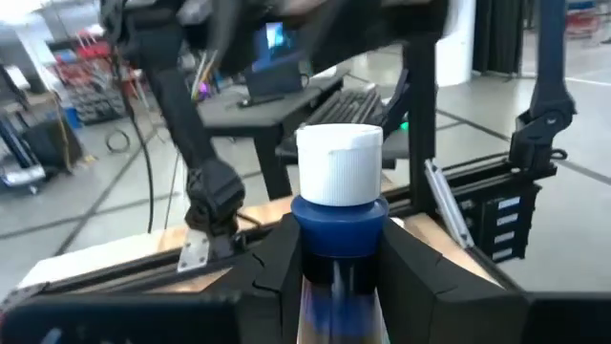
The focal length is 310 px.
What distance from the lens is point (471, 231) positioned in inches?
23.85

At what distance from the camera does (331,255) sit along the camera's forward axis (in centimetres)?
9.2

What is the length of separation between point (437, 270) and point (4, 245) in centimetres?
334.7

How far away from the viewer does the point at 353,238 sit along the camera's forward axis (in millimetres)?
90

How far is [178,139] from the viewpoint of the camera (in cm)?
45.3

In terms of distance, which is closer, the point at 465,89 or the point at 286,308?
the point at 286,308

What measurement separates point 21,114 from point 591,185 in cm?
532.5

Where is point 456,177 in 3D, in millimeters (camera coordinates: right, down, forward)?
(294, 5, 609)

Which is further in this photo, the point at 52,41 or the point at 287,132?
the point at 52,41

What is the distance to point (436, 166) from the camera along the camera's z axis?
517 mm

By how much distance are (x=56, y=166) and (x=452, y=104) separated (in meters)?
4.514

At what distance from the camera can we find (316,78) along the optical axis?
108.5cm

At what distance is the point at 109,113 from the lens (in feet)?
17.335

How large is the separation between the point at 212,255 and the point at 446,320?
0.518 metres

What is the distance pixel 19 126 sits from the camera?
10.990ft

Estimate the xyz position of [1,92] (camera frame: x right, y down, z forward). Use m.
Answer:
(-3.118, -0.840, 3.117)

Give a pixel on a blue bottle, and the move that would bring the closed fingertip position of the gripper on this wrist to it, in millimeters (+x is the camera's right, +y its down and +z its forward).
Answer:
(339,225), offset (-1, -5, -21)

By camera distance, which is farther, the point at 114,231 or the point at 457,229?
the point at 114,231
